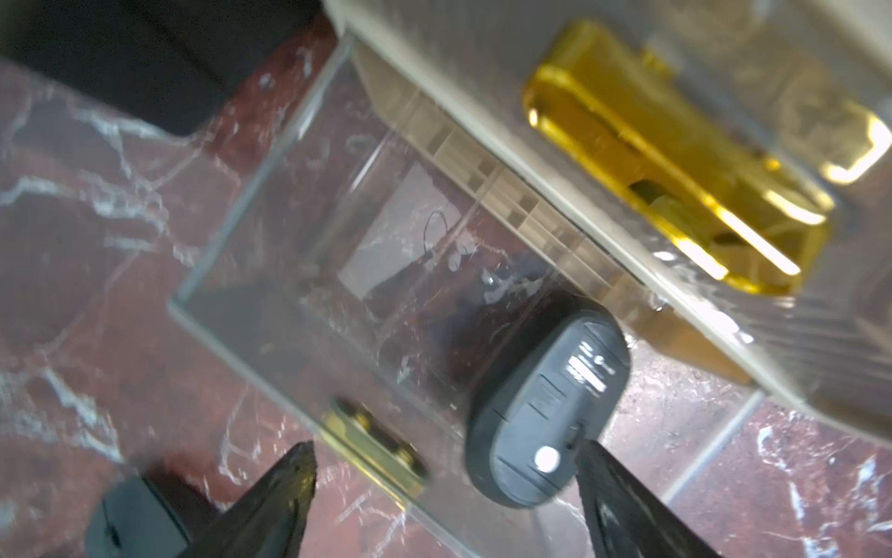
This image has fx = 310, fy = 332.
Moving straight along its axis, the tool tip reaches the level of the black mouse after 4.2 cm.
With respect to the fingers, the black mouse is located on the right.
